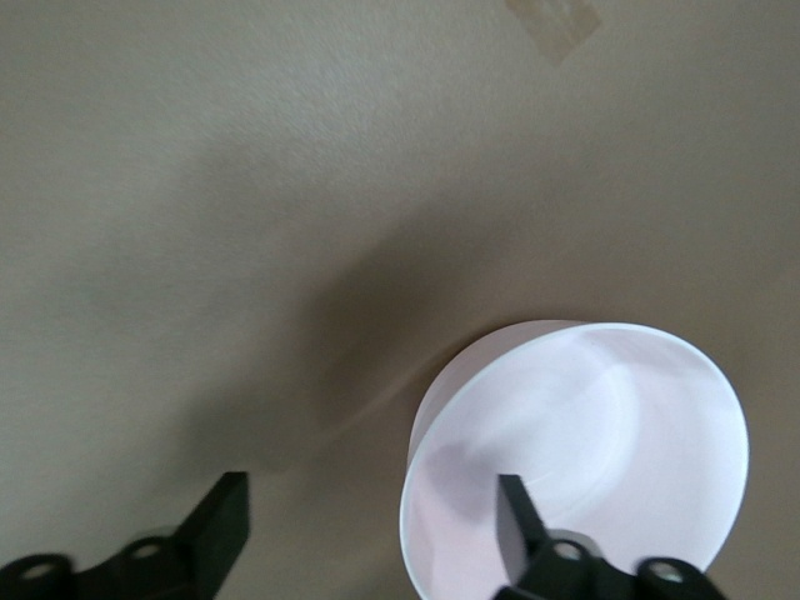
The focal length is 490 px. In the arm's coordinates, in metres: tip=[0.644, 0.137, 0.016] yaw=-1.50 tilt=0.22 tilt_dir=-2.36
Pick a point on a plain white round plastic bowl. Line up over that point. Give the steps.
Plain white round plastic bowl: at (618, 424)
Where the gripper would land: (368, 454)
Offset right in the image ≈ 0.102 m
Offset up in the image ≈ 0.002 m
Image right, in the arm's axes = (cos(yaw), sin(yaw)) = (cos(-1.50), sin(-1.50)) = (0.071, -0.997)
Image up, in the arm's axes = (-sin(yaw), cos(yaw)) = (0.997, 0.071)
Move = offset right × image right + offset up × image up = 0.102 × (0.071, -0.997) + 0.002 × (0.997, 0.071) = (0.009, -0.102) m
Target = tip + move = (0.644, 0.137) + (0.009, -0.102) = (0.653, 0.035) m
Length of the move = √(0.009² + (-0.102)²) = 0.102 m
Lined up to begin with (within 0.02 m)? 0.102 ≥ 0.02, so no
